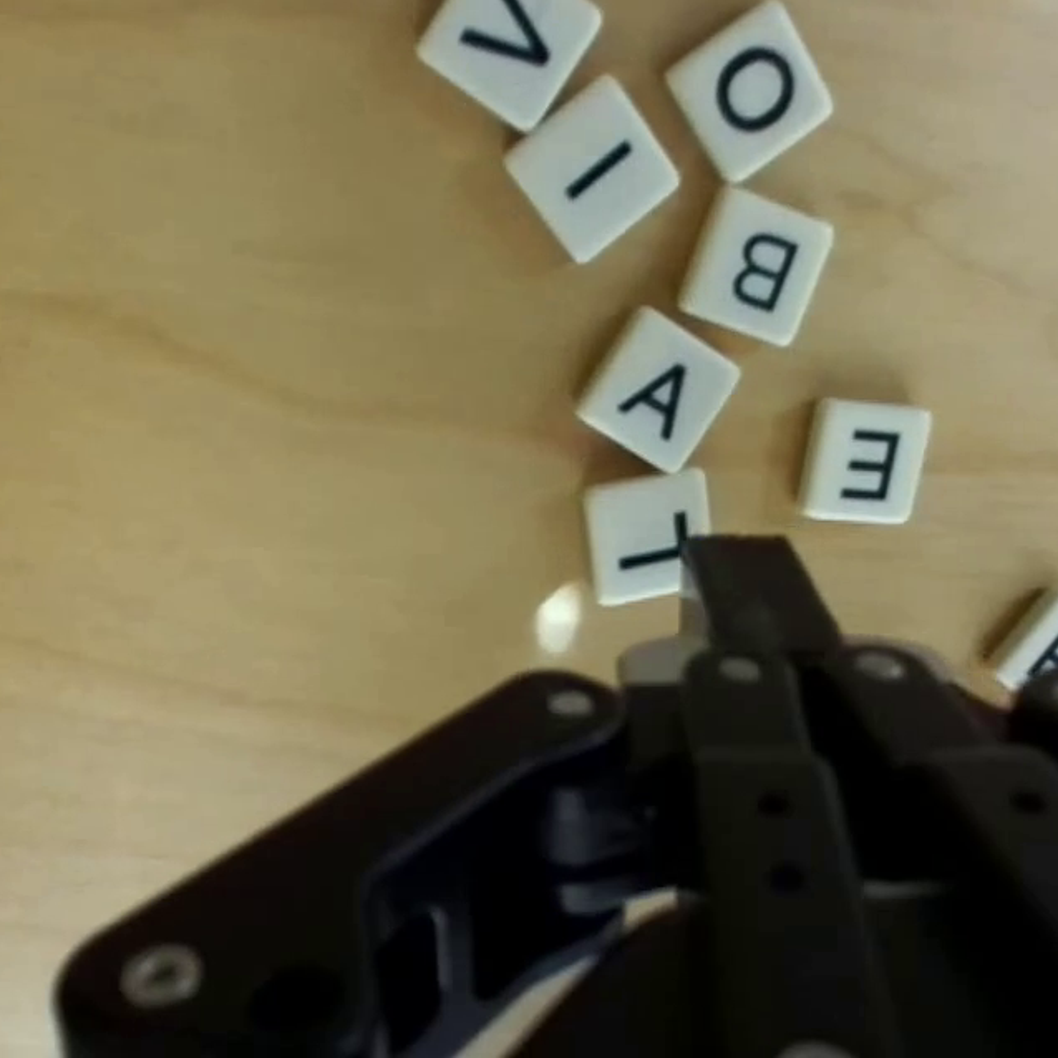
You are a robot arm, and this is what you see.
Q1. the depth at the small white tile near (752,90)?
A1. 167 millimeters

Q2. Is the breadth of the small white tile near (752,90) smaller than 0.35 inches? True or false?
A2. False

